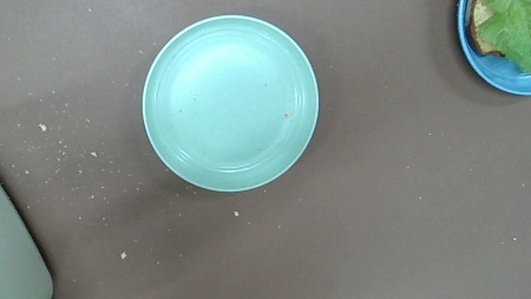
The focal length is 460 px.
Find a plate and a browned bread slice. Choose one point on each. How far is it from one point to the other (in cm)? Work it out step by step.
Plate: at (230, 95), depth ~ 52.7 cm
Browned bread slice: at (479, 12), depth ~ 49.5 cm
Difference across the image ~ 28.4 cm
Depth difference = 52.7 - 49.5 = 3.2 cm
Straight-line distance = sqrt(difference across the image**2 + depth difference**2) = sqrt(28.4**2 + 3.2**2) = 28.6 cm
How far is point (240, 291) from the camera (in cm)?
59.6
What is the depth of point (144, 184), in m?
0.553
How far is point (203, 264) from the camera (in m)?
0.583
